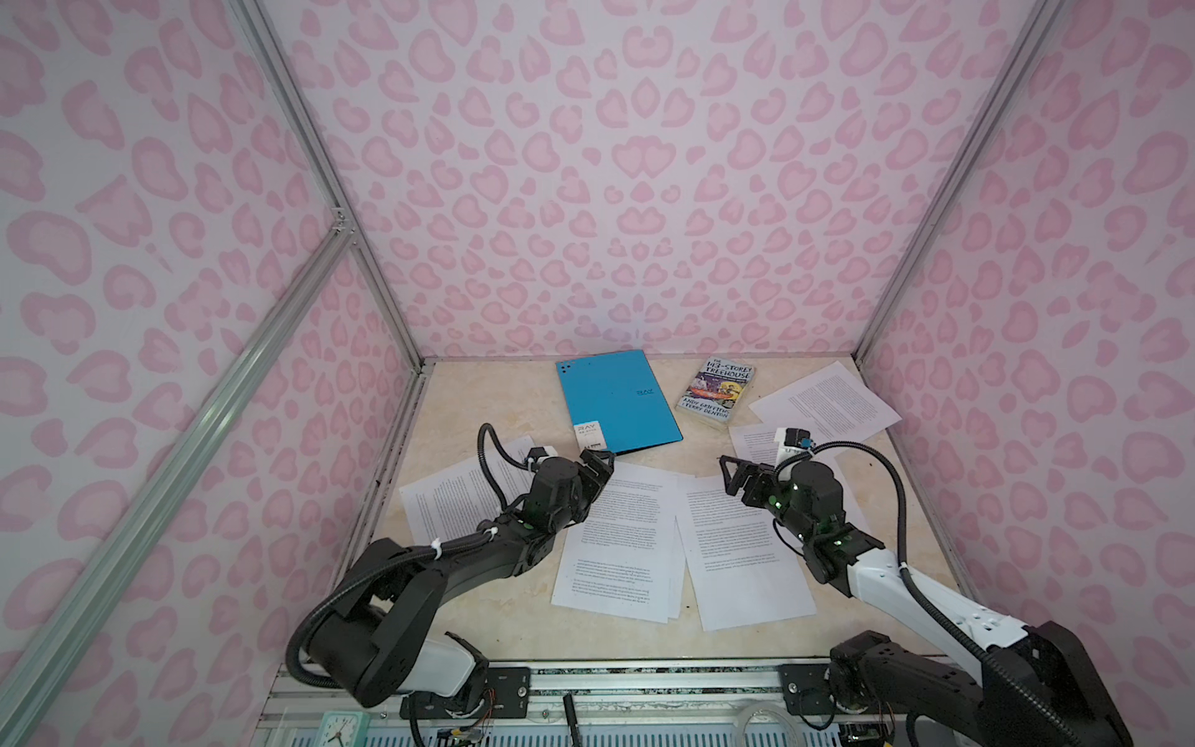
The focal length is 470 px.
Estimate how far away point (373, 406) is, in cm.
108.8
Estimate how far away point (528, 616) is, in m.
0.841
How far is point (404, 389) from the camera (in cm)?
123.5
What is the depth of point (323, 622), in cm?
44.6
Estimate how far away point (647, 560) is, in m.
0.889
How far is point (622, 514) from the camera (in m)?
0.950
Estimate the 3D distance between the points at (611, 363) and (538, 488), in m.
0.574
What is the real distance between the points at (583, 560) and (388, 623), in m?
0.487
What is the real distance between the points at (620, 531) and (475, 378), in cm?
56.1
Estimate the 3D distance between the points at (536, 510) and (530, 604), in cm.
26.0
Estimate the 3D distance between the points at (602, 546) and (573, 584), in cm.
9.2
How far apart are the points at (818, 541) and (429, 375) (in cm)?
98.7
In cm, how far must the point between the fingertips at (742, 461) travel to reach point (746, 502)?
11.5
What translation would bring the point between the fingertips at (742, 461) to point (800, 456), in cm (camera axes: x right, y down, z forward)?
5.4, -2.6, -13.3
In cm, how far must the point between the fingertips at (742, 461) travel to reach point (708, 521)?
15.8
